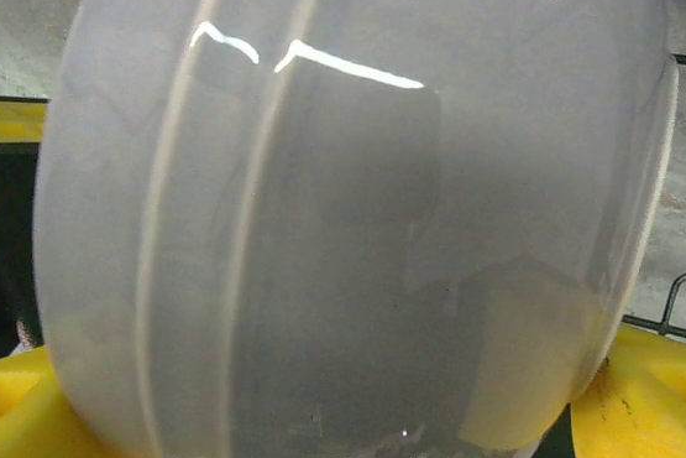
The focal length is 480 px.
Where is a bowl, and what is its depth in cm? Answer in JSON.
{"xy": [352, 176], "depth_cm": 5.6}
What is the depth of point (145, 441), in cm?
6.7
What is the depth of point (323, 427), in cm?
6.4
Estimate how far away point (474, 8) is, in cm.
5.7
